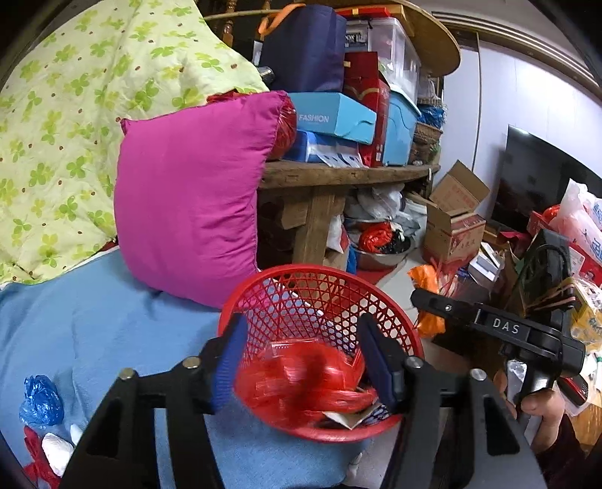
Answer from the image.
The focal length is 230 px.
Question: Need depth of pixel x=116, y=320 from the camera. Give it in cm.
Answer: 33.3 cm.

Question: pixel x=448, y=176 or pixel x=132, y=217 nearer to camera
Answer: Pixel x=132, y=217.

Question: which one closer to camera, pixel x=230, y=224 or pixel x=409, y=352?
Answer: Pixel x=409, y=352.

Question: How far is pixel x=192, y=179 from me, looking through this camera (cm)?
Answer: 28.9 cm.

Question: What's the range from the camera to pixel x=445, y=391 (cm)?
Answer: 6.1 cm.

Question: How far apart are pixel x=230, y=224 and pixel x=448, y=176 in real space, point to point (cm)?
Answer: 185.0 cm.

